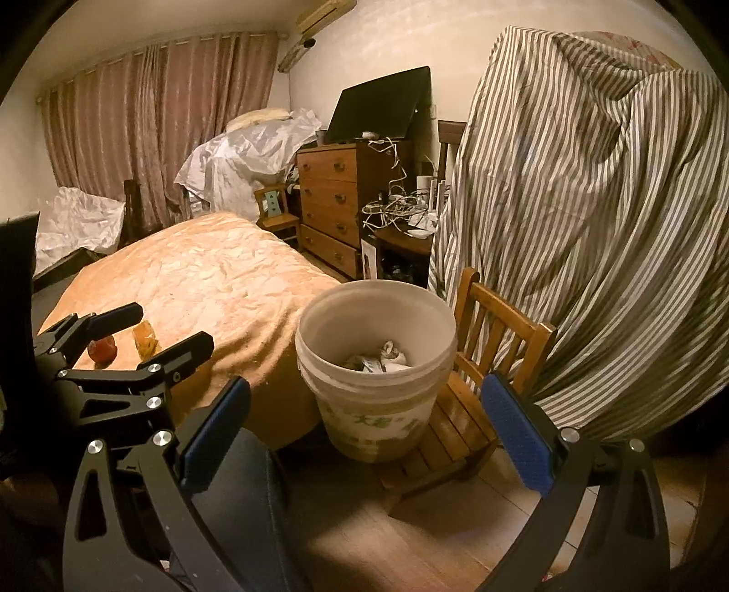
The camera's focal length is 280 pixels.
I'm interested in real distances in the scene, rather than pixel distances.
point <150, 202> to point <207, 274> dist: 2.22 m
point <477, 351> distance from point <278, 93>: 3.13 m
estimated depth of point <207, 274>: 0.69 m
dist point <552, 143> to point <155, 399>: 0.87 m
